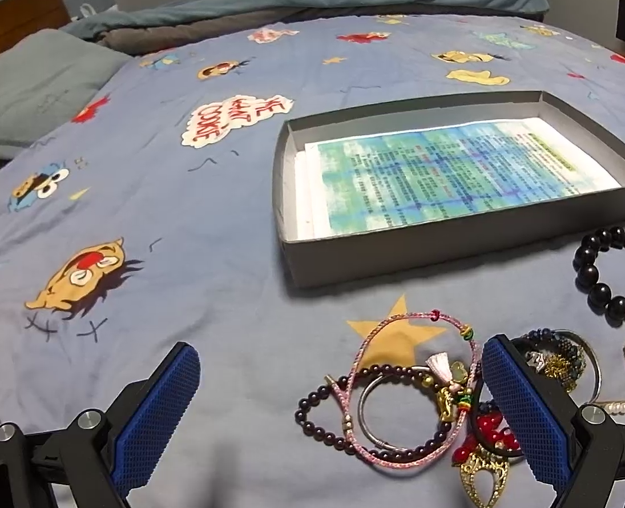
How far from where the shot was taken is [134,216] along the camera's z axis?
0.308m

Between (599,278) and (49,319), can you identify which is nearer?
(599,278)

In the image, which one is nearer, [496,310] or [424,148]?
[496,310]

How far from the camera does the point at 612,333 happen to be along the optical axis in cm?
14.7

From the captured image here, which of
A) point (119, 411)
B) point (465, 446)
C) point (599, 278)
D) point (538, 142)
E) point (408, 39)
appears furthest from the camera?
point (408, 39)

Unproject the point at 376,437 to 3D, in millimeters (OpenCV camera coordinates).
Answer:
(29, 88, 150)

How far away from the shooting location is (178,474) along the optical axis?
0.142 m

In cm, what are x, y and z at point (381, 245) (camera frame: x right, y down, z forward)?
(3.7, -0.5, 18.7)

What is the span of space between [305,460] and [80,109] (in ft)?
2.715

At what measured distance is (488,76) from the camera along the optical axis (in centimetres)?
43.9

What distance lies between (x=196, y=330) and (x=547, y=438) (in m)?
0.183

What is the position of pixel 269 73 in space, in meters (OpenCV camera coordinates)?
(-0.083, -0.322, 0.569)

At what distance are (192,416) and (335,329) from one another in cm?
9.2

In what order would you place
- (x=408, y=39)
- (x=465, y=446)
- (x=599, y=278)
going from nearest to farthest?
(x=465, y=446) < (x=599, y=278) < (x=408, y=39)

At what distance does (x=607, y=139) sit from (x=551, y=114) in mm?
89

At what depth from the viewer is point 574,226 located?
0.187m

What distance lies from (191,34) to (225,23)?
12.0 centimetres

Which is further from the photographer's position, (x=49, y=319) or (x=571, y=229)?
(x=49, y=319)

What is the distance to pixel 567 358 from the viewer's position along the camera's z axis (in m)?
0.146

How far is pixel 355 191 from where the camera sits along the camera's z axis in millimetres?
272

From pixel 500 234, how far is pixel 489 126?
0.630ft

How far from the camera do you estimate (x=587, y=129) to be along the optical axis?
9.79 inches

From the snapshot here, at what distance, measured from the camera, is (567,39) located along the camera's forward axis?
0.660 meters
